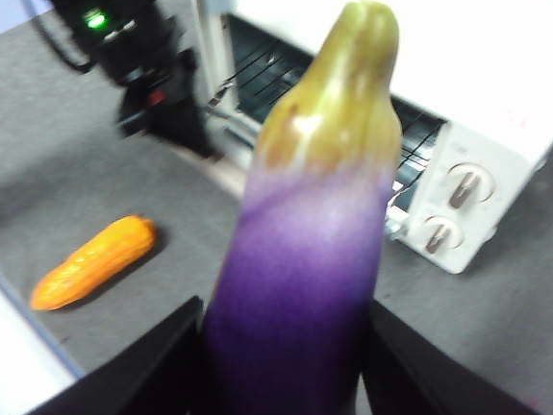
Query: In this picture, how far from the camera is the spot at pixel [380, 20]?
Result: approx. 0.097 m
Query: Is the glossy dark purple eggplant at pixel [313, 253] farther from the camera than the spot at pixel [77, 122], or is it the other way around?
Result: the spot at pixel [77, 122]
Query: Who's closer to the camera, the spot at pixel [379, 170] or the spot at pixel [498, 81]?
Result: the spot at pixel [379, 170]
